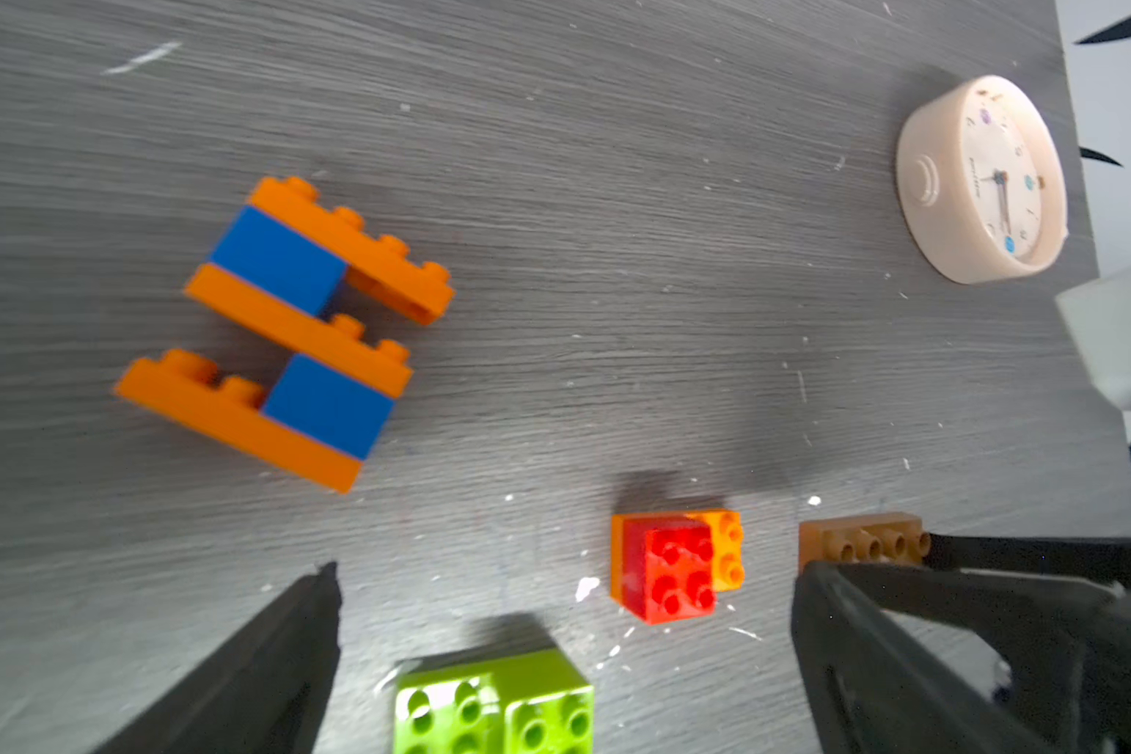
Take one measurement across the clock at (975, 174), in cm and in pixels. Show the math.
Real size ≈ 12.0 cm
Edge pixels: (947, 92), (1012, 277)
Size in pixels = √((1012 − 947)² + (277 − 92)²) = 196 px
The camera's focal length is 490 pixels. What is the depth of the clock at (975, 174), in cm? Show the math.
Distance = focal length × real size ÷ size in pixels = 490 × 12.0 ÷ 196 = 30.0 cm
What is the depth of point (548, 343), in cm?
21.1
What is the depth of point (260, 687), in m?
0.075
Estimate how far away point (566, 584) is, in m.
0.201
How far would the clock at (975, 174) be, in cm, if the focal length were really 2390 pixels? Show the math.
Distance = focal length × real size ÷ size in pixels = 2390 × 12.0 ÷ 196 = 146.3 cm
